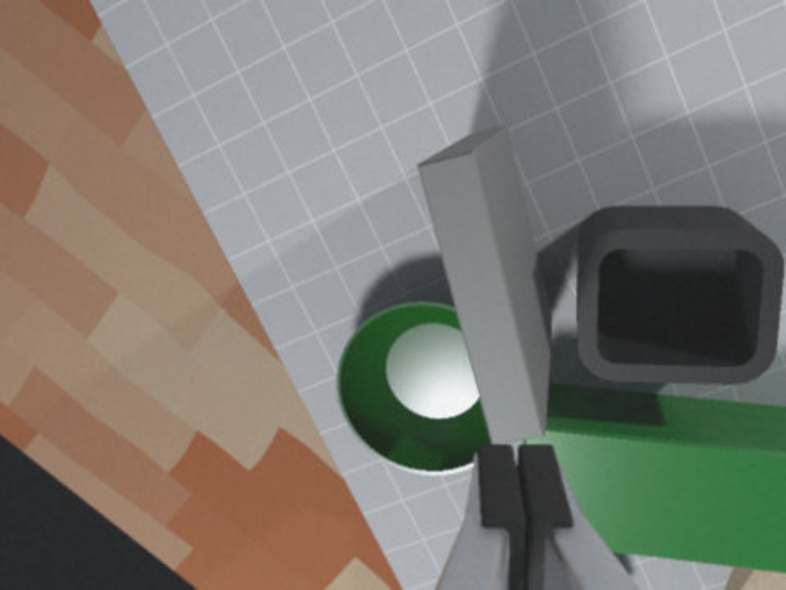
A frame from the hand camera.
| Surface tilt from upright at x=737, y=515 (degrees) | 90° |
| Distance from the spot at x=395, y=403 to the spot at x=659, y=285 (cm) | 14.3 cm |
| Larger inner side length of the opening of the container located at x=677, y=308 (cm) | 6.2 cm |
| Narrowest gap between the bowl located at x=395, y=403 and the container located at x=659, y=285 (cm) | 3.3 cm |
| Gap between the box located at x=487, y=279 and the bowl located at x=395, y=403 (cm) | 0.4 cm |
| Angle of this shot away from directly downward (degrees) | 20° |
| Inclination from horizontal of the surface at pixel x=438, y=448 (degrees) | 54° |
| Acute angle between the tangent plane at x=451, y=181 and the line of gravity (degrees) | 90° |
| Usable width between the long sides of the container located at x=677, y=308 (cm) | 4.8 cm |
